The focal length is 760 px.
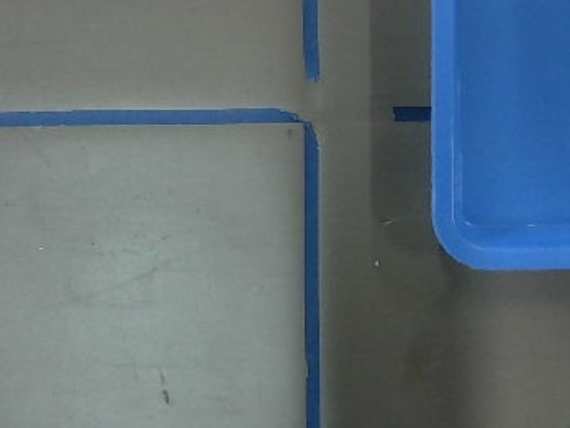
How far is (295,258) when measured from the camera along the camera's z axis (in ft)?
1.716

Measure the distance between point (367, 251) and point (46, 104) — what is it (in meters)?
0.240

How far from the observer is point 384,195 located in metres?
0.518

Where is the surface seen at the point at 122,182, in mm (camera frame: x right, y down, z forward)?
(-111, -21, 515)

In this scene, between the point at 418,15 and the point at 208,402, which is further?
the point at 208,402

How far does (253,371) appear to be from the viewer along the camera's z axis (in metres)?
0.533

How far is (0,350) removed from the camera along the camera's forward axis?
0.530 metres

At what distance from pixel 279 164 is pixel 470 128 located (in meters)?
0.132

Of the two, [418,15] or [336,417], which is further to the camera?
[336,417]

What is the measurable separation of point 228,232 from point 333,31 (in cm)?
15.3

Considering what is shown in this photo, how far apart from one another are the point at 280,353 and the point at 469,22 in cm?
25.9

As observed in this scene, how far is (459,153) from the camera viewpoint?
0.513m

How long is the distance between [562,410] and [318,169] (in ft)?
0.785

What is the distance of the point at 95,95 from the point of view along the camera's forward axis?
50.7cm

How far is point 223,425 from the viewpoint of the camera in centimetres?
53.8

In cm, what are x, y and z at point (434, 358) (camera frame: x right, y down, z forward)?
(10.4, 9.9, 53.3)

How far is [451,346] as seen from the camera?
1.747ft

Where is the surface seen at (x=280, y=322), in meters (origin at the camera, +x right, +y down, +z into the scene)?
(-0.003, 0.074, 0.529)

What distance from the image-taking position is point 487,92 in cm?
50.9

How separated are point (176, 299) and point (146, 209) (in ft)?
0.214
